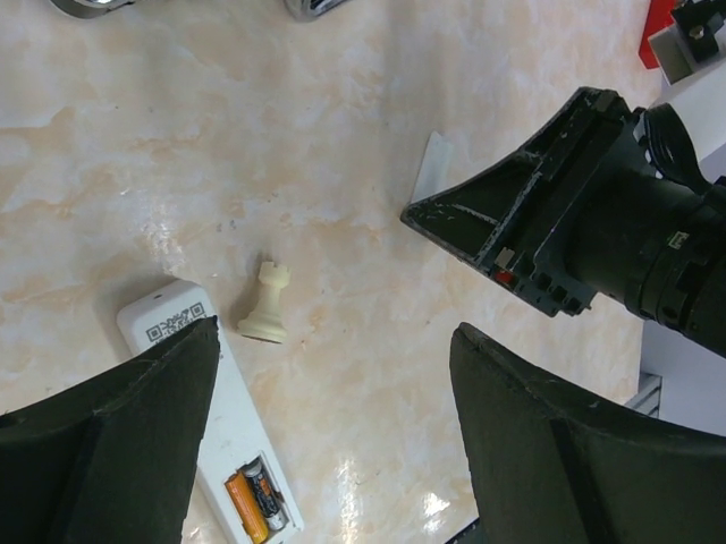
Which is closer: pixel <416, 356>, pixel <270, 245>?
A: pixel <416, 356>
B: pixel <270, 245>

B

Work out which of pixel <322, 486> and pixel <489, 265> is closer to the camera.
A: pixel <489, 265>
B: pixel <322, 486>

A

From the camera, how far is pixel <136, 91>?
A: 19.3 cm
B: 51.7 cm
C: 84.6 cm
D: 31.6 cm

A

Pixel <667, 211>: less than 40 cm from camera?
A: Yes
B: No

A

